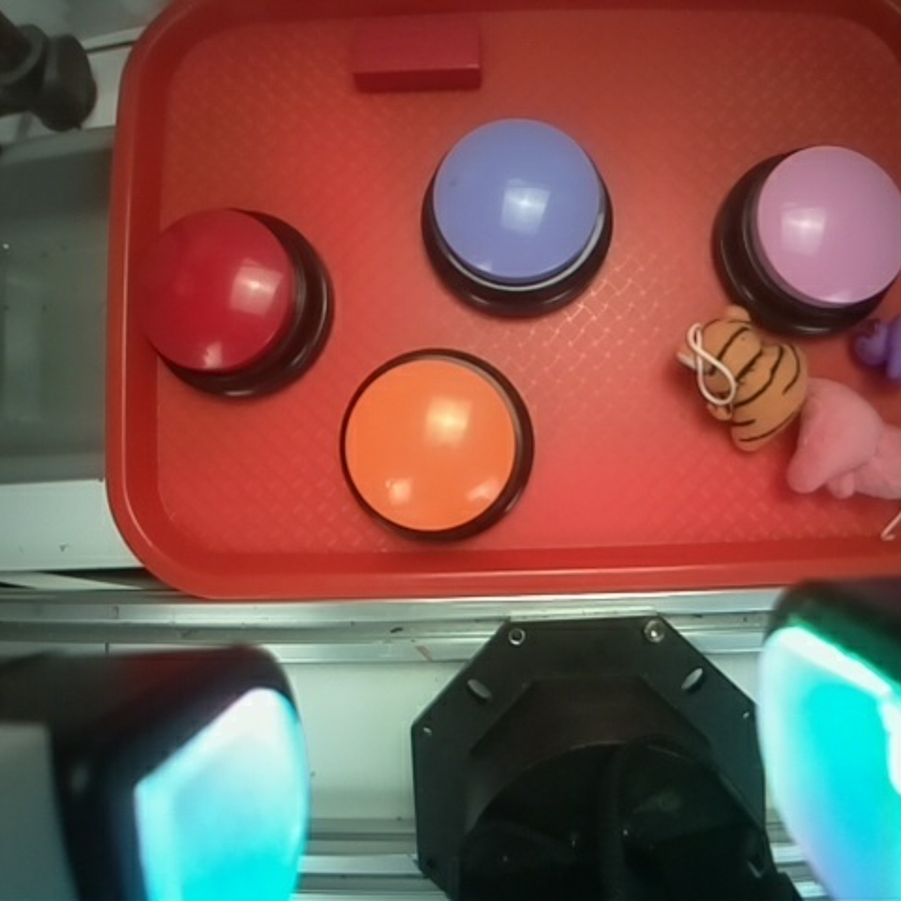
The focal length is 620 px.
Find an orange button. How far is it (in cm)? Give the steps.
Location: (432, 445)
Edge pixels: (342, 444), (532, 444)
Apparent span = 532 - 342 = 190 px
Real span ~ 7.9 cm
Depth = focal length * real span / apparent span = 620 * 7.9 / 190 = 25.8 cm
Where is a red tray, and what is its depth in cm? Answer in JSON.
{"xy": [175, 545], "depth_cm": 27.5}
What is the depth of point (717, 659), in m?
0.28
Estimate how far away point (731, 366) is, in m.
0.26
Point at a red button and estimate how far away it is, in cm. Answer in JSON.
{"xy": [231, 299], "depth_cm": 25.6}
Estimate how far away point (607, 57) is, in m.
0.29
